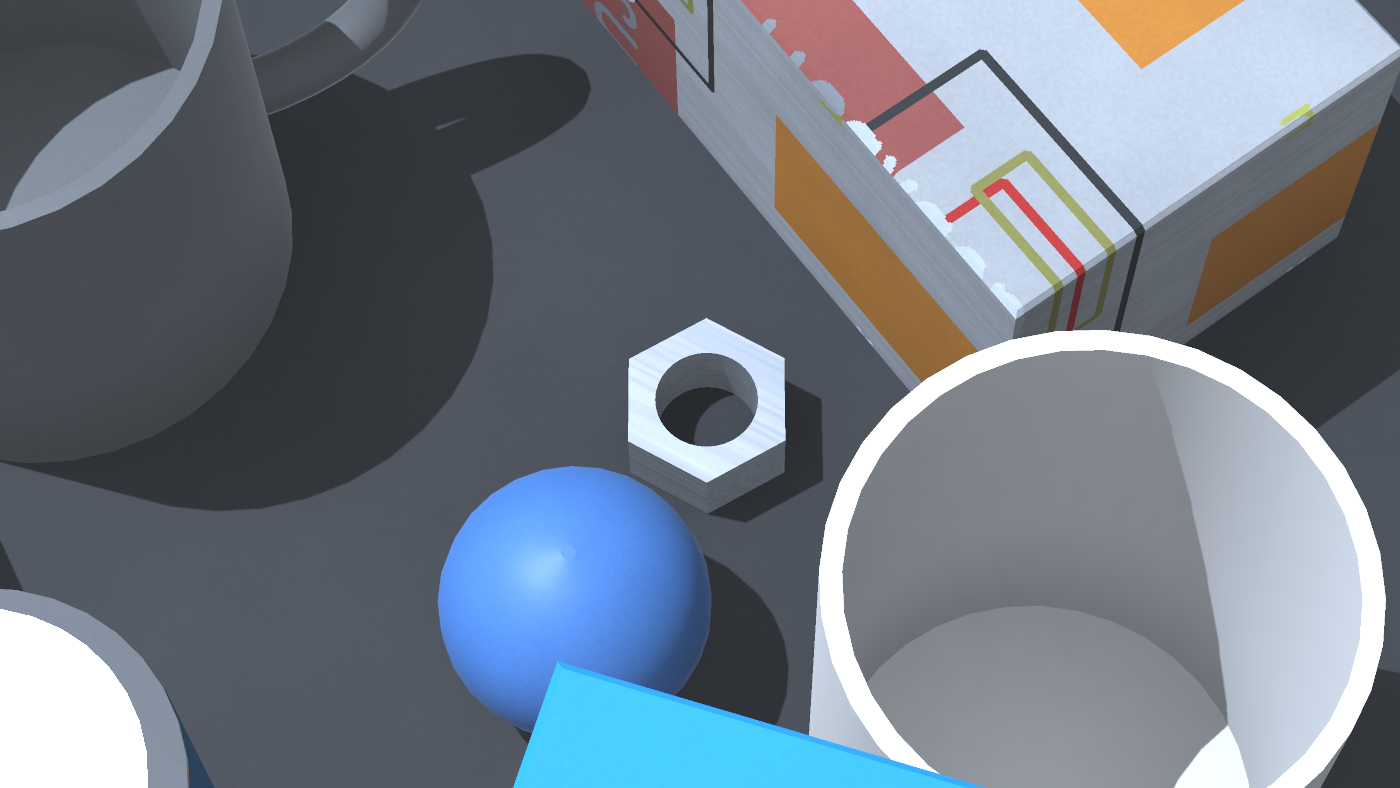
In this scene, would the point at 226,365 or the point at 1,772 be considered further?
the point at 226,365

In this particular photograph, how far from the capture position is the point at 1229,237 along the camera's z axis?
0.505m

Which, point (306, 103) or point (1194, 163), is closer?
point (1194, 163)

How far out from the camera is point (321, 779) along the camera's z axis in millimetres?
507

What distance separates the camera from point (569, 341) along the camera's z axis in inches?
21.21

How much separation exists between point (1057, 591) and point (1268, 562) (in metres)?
0.060

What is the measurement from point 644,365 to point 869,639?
6.4 centimetres

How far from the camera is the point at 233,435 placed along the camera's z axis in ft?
1.746

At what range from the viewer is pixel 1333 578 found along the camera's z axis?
42.6 centimetres

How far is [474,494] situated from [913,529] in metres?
0.094

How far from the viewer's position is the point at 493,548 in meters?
0.481

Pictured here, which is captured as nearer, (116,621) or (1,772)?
(1,772)

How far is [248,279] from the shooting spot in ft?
1.711

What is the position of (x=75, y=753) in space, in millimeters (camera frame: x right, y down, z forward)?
(-73, 42, 369)

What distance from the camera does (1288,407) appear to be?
16.58 inches

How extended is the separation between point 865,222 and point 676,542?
0.061m

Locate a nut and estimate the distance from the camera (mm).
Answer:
(701,367), 528 mm

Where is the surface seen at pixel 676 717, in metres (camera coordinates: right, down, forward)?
(-0.002, 0.031, 0.301)
